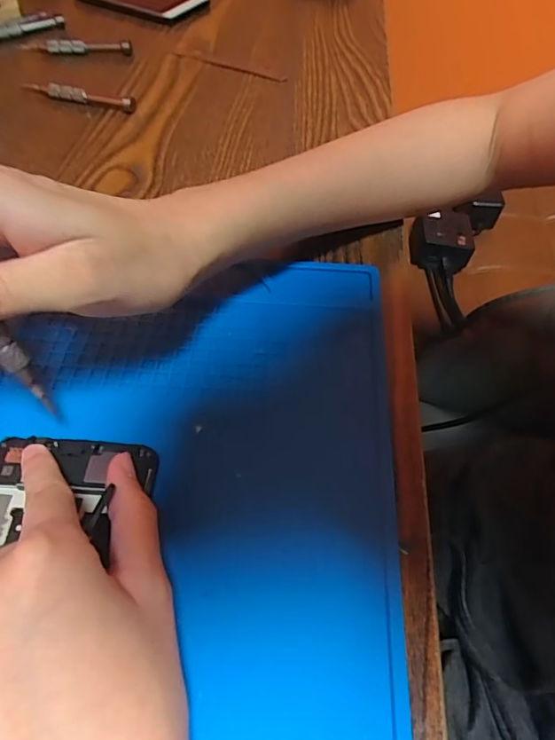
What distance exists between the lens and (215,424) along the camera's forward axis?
9.22 inches

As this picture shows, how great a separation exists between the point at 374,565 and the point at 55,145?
1.191 ft

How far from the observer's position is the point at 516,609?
1.310ft

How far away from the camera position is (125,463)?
0.20 m

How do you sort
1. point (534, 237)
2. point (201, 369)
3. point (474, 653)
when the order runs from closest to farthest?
point (201, 369) → point (474, 653) → point (534, 237)

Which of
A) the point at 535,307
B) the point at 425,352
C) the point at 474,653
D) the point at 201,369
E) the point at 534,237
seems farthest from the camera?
the point at 534,237

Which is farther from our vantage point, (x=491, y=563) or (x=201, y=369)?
(x=491, y=563)

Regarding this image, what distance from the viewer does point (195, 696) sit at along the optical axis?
17.2 centimetres

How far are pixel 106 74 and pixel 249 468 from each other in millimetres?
420

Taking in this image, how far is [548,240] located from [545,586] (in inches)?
21.14

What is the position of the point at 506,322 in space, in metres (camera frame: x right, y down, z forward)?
(0.249, -0.052, 0.554)

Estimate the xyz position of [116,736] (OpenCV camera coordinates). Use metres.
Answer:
(-0.042, 0.095, 0.133)

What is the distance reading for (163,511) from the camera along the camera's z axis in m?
0.21

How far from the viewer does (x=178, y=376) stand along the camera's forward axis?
0.25m

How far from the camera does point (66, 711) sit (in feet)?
0.43

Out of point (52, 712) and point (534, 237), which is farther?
point (534, 237)

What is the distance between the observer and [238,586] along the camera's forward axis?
0.635 feet

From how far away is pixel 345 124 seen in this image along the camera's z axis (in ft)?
1.29

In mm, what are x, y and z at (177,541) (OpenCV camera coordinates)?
(-39, 68, 201)

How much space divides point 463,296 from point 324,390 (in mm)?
613

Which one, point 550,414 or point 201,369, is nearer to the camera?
point 201,369

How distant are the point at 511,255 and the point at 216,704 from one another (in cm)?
73.5

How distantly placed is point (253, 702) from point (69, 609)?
3.04 inches
